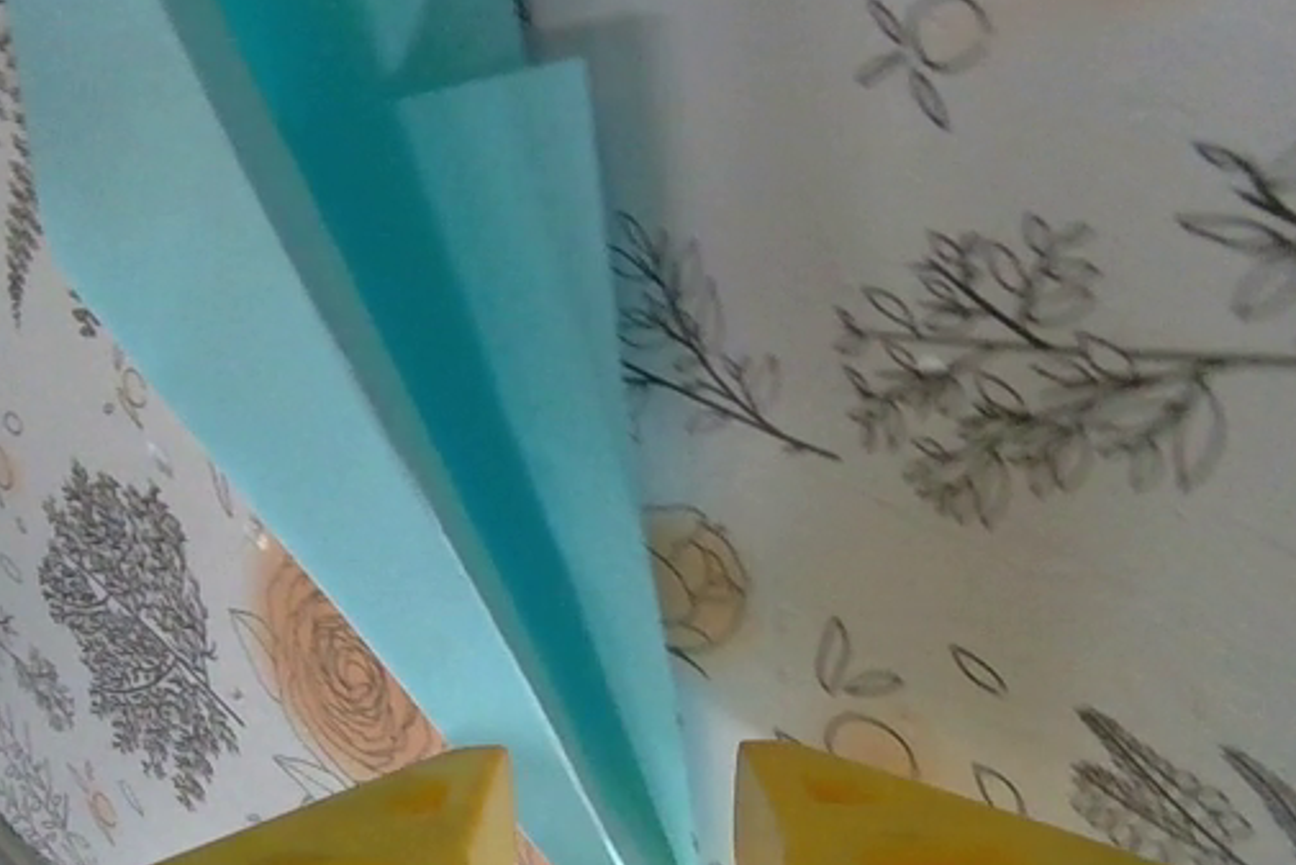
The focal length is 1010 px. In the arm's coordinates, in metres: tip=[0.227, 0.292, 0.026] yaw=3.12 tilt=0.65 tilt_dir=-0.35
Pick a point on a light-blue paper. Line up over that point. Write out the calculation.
Light-blue paper: at (316, 186)
Where the gripper would land: (687, 737)
Offset right in the picture: about -0.042 m
Offset up in the picture: about 0.055 m
Picture right, in the arm's axes = (cos(yaw), sin(yaw)) = (cos(3.12), sin(3.12)) = (-1.000, 0.022)
Picture up, in the arm's axes = (-sin(yaw), cos(yaw)) = (-0.022, -1.000)
Move = offset right * picture right + offset up * picture up = -0.042 * (-1.000, 0.022) + 0.055 * (-0.022, -1.000) = (0.041, -0.056) m
Goal = tip + move = (0.227, 0.292) + (0.041, -0.056) = (0.268, 0.236) m
Distance to move = sqrt(0.041^2 + (-0.056)^2) = 0.069 m
Already lined up (within 0.02 m)? 0.069 >= 0.02, so no
